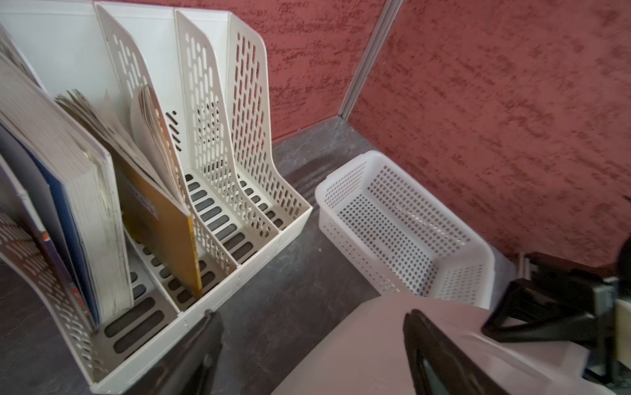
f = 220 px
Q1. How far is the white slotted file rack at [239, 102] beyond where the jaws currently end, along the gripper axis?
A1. ~378 millimetres

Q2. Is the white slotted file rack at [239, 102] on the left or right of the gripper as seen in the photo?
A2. Left

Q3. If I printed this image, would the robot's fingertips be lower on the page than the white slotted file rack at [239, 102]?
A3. Yes

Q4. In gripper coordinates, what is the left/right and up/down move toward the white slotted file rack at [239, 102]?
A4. Left 137 millimetres, up 47 millimetres

